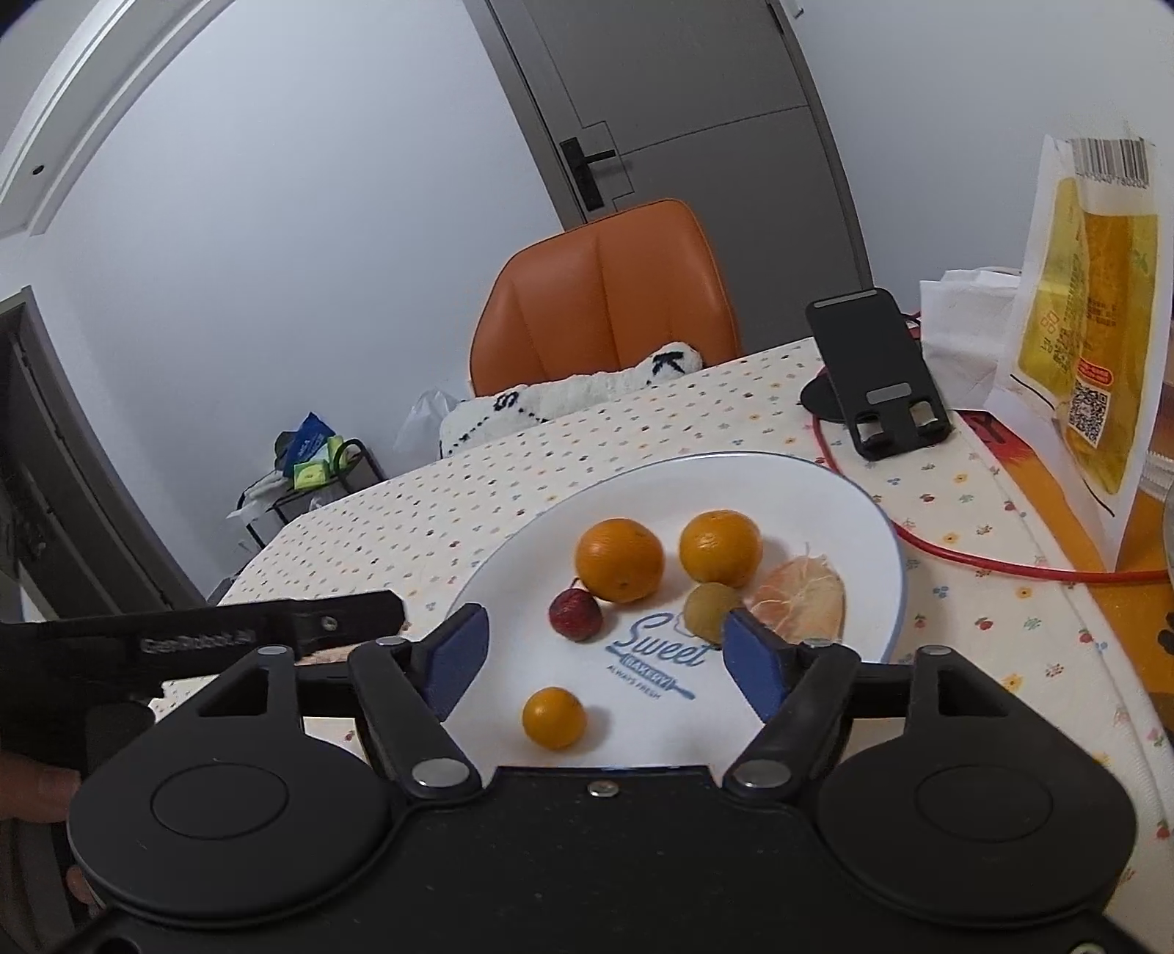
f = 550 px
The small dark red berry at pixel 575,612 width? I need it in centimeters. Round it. 3 centimeters.
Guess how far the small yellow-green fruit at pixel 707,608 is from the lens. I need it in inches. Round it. 9 inches.
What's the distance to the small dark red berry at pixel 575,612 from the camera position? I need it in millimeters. 254 millimeters.
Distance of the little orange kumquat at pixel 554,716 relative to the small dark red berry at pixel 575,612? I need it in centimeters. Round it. 6 centimeters.
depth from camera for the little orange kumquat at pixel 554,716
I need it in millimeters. 204 millimeters.
